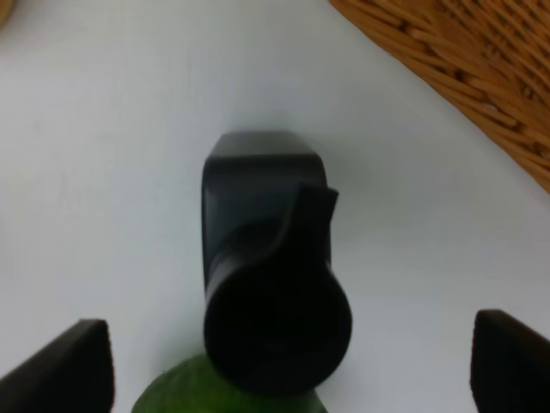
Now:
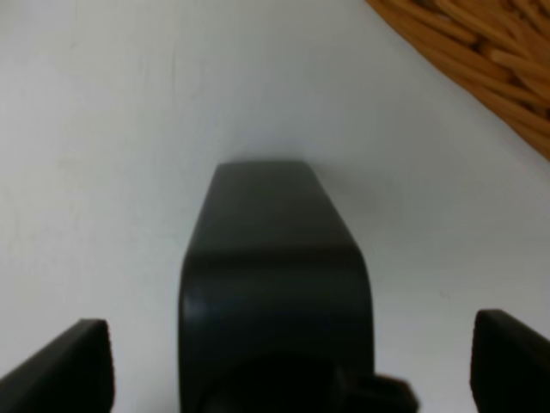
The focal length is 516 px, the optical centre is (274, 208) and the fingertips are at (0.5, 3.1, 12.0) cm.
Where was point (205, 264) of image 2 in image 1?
[218, 166]
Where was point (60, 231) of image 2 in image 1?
[94, 190]
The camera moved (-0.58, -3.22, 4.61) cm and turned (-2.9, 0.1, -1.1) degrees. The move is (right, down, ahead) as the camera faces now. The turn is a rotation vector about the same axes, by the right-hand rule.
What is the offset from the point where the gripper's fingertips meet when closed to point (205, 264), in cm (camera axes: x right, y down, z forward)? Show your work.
Same point in image 1: (218, 166)
Lens distortion: small
With the camera's turn undone = (218, 166) rotated by (2.9, -0.1, 1.1) degrees = (218, 138)
Parallax in y = 138 - 264 = -126 px
Pixels from centre = 138 - 208 = -70 px
Depth = (focal length * move down - pixels from centre * move ahead) / parallax = (516 * (-3.22) - (-70) * 4.61) / (-126) = (-1661.52 - (-322.7)) / (-126) = -1338.82 / (-126) = 10.6 cm
Right of the camera = (x - centre x) * depth / focal length = (205 - 274) * 10.6 / 516 = -1.4 cm
Down from the camera = (y - centre y) * depth / focal length = (264 - 208) * 10.6 / 516 = 1.2 cm
Offset = (right, down, depth) - fingertips = (-1.4, 1.2, 10.6) - (0.5, 3.1, 12.0) = (-1.9, -1.9, -1.4) cm
Between the fingers? no
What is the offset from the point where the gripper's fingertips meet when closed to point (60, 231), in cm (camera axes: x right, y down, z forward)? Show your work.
Same point in image 1: (94, 190)
Lens distortion: small
With the camera's turn undone = (94, 190) rotated by (2.9, -0.1, 1.1) degrees = (93, 160)
Parallax in y = 160 - 231 = -71 px
Pixels from centre = 160 - 208 = -48 px
Depth = (focal length * move down - pixels from centre * move ahead) / parallax = (516 * (-3.22) - (-48) * 4.61) / (-71) = (-1661.52 - (-221.28)) / (-71) = -1440.24 / (-71) = 20.3 cm
Right of the camera = (x - centre x) * depth / focal length = (60 - 274) * 20.3 / 516 = -8.4 cm
Down from the camera = (y - centre y) * depth / focal length = (231 - 208) * 20.3 / 516 = 0.9 cm
Offset = (right, down, depth) - fingertips = (-8.4, 0.9, 20.3) - (0.5, 3.1, 12.0) = (-8.9, -2.2, 8.3) cm
Between the fingers? no
